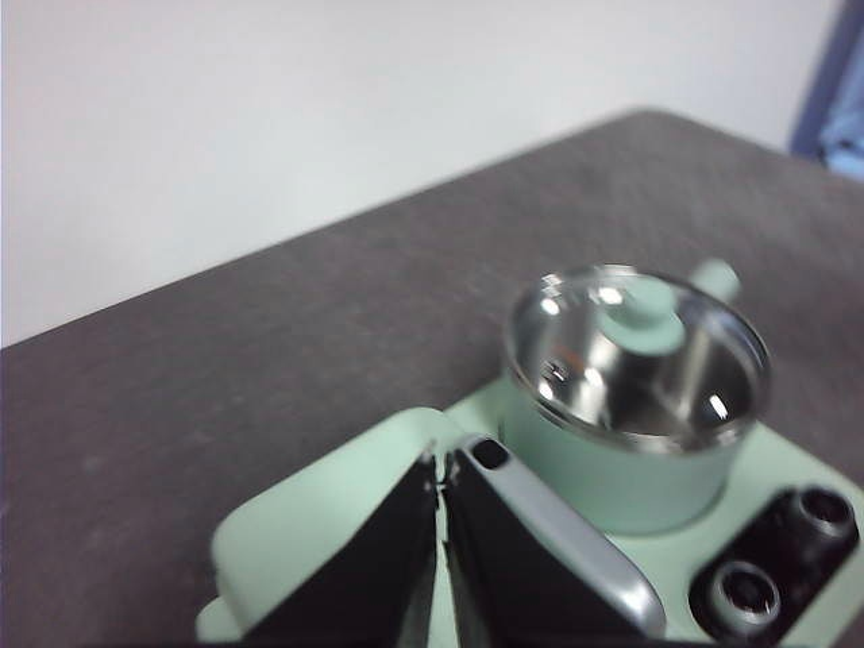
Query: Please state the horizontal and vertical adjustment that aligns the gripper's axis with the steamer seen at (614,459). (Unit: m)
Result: Go 0.095 m right and 0.116 m down.
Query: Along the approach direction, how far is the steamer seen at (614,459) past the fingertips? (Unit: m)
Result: Approx. 0.175 m.
